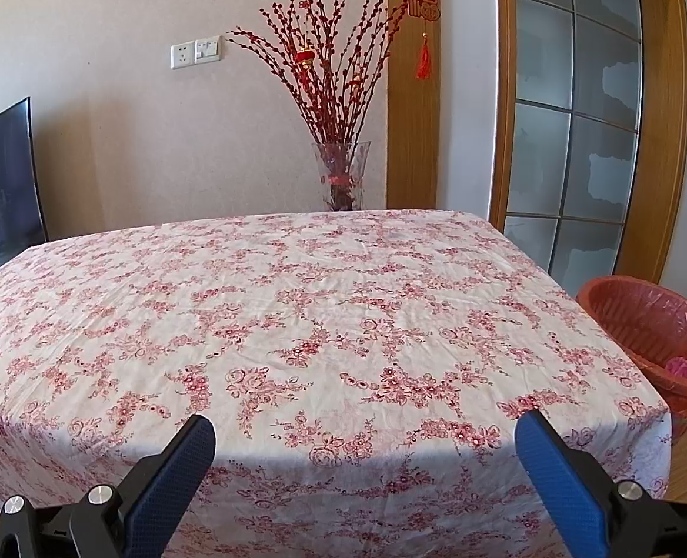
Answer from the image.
Point to a red hanging ornament, then give the depth in centimeters.
column 423, row 3, 47.9 centimetres
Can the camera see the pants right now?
No
